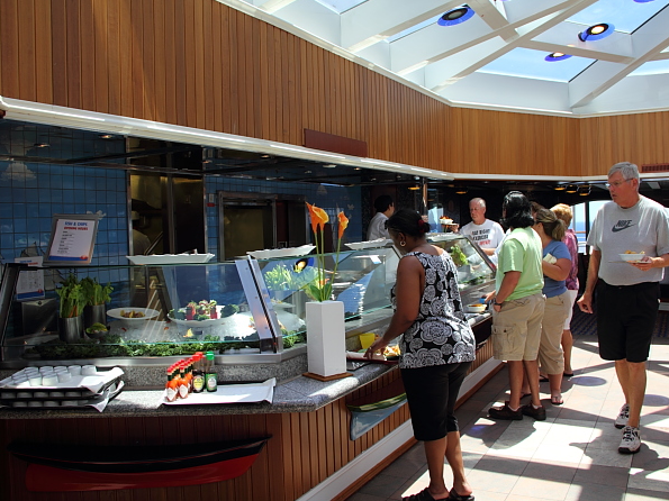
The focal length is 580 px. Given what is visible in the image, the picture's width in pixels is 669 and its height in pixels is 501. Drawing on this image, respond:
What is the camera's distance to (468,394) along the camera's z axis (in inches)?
205

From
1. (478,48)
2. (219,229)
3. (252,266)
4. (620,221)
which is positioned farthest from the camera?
(478,48)

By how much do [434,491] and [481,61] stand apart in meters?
6.22

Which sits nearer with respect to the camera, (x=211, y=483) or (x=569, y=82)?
(x=211, y=483)

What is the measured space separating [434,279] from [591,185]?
31.0 ft

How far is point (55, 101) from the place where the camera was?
3.67 metres

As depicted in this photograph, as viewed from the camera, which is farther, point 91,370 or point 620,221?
point 620,221

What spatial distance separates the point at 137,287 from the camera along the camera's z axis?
3233 millimetres

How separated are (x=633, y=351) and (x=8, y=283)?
12.3ft

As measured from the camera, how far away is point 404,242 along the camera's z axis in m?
3.14

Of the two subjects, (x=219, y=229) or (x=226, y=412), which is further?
(x=219, y=229)

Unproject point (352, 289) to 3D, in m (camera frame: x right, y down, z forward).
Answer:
(0.12, 0.26, 3.95)

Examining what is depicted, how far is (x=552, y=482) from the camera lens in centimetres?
347

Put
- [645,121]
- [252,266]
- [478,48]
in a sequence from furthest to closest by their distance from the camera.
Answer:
[645,121] → [478,48] → [252,266]

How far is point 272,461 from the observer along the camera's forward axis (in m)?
2.88

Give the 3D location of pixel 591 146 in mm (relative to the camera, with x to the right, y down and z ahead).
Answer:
(4467, -1805, 9885)

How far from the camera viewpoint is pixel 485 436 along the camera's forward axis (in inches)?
168

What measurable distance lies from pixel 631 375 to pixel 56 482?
3.46m

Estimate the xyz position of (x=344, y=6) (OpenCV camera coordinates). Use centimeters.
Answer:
(12, -278, 658)

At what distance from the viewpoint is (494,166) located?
9.40 m

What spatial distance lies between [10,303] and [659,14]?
27.5 ft

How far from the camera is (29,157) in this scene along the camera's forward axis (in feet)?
15.9

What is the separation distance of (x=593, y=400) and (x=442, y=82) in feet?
16.9
